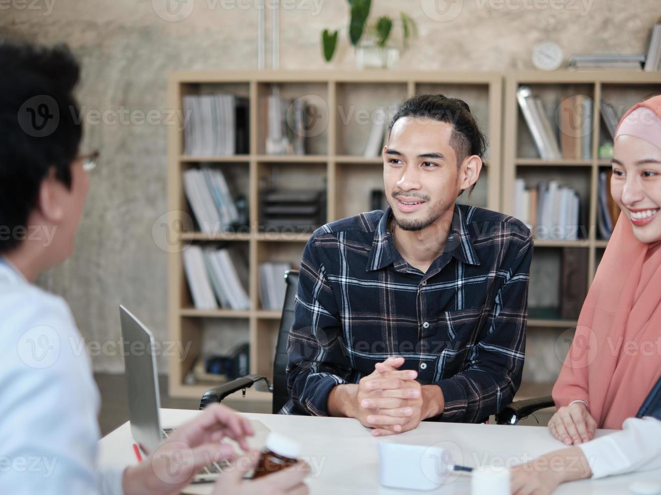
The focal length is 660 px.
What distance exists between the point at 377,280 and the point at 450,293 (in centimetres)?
21

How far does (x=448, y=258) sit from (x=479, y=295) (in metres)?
0.14

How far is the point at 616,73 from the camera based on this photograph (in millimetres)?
3520

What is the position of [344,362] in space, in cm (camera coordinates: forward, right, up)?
(192, 4, -33)

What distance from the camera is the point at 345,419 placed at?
154 centimetres

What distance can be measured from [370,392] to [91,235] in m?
3.32

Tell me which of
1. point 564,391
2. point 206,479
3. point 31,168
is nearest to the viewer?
point 31,168

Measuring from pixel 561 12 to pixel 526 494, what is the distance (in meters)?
3.42

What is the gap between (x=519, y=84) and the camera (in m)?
3.70

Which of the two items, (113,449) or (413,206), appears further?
(413,206)

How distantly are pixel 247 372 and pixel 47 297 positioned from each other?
3285 mm

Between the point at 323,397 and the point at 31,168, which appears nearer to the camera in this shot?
the point at 31,168

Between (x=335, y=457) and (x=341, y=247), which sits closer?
(x=335, y=457)

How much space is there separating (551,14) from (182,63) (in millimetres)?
2250

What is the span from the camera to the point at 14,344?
70 cm

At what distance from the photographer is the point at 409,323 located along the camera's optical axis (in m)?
1.89

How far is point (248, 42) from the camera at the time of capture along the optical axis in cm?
410

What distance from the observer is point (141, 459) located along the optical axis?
1.30 meters

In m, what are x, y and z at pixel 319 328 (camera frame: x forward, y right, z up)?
(1.91, -0.03, -0.23)

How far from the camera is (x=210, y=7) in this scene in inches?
162

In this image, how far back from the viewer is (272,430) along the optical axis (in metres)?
1.45

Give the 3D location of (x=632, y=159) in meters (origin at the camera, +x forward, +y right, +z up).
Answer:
(1.53, 0.70, 0.20)

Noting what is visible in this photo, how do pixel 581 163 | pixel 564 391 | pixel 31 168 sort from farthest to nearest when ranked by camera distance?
pixel 581 163 → pixel 564 391 → pixel 31 168
